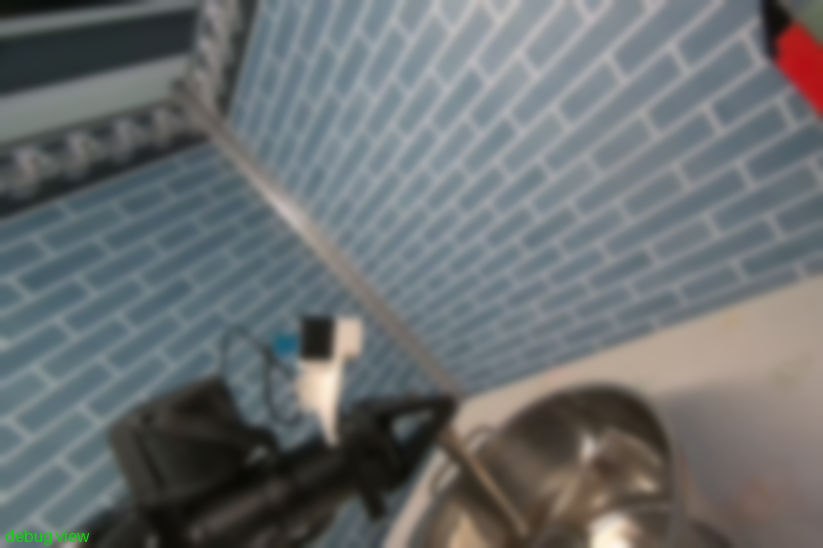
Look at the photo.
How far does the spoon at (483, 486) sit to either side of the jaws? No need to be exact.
Right by 9 mm
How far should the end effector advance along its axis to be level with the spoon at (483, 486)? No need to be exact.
~235 mm
